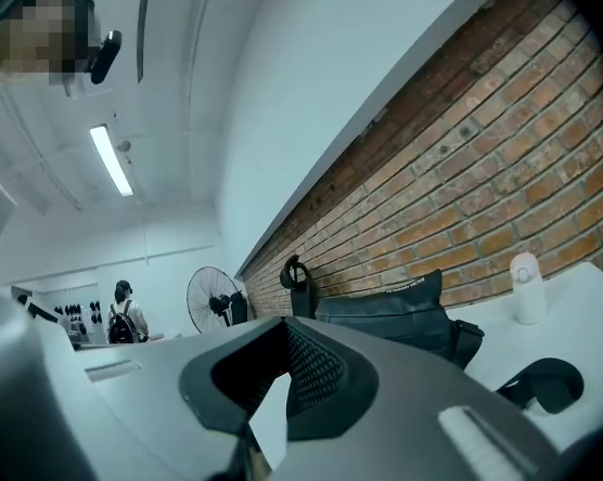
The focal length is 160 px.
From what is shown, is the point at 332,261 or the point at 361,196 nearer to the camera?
the point at 361,196

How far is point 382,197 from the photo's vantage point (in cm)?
56.5

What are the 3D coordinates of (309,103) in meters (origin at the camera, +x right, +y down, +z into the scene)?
(0.043, -0.559, 0.549)

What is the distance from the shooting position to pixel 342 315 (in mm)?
353

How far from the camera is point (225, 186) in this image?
1964mm

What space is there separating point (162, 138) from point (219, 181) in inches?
40.19

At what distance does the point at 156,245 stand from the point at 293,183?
2.93 meters

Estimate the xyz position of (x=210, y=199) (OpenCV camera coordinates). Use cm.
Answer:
(-181.2, -82.0, 293.4)

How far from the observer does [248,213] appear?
1353 millimetres

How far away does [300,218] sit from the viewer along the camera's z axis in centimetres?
100.3

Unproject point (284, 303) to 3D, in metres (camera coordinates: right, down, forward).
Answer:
(-0.149, 0.583, 1.438)

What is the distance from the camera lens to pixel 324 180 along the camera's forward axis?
78.3 cm

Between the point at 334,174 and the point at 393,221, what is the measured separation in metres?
0.34

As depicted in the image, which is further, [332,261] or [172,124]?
[172,124]

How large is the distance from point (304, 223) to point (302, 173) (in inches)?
13.76

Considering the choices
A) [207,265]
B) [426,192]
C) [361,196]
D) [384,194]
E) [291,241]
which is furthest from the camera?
[207,265]

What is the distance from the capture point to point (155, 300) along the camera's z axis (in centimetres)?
198.9

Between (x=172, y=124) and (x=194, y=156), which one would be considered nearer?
(x=172, y=124)

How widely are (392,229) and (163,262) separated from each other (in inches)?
125.55

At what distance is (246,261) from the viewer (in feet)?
6.12

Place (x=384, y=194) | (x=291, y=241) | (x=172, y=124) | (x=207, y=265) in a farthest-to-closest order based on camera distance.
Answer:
(x=207, y=265) > (x=172, y=124) > (x=291, y=241) > (x=384, y=194)

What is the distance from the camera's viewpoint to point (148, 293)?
196.1cm

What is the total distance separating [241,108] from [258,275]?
1.76 metres
